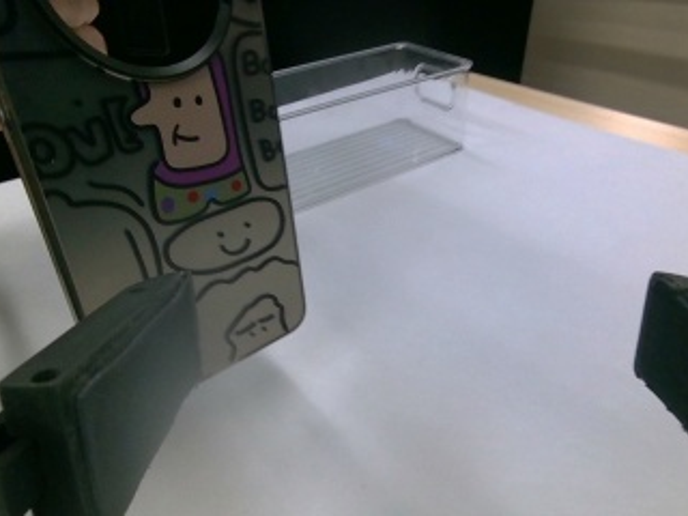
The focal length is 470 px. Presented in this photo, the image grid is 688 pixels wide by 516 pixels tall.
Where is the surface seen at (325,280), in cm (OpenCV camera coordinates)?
(-1.0, 1.3, 28.0)

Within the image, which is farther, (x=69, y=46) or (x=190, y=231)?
(x=190, y=231)

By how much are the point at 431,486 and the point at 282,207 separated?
4.74 inches

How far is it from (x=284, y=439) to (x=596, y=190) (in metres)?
0.28

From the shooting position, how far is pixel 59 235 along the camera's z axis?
14.7 centimetres

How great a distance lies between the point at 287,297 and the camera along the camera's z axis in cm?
19.5

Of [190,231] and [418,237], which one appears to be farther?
[418,237]

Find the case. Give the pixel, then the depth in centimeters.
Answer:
[188, 194], 16.4 centimeters

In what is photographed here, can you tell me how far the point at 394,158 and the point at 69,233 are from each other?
0.26 m

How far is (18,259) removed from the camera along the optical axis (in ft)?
1.13

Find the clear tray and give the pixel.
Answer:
(373, 119)

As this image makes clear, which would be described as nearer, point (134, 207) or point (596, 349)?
point (134, 207)

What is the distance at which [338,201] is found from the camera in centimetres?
35.5

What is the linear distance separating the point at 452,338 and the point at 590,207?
0.16m

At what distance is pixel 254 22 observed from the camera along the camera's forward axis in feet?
0.52

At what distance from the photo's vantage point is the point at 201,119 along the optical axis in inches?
6.29

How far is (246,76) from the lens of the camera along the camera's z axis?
6.41 inches

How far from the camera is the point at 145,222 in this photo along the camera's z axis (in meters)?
0.16

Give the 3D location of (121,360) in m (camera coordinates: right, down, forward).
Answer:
(-0.031, 0.014, 0.068)
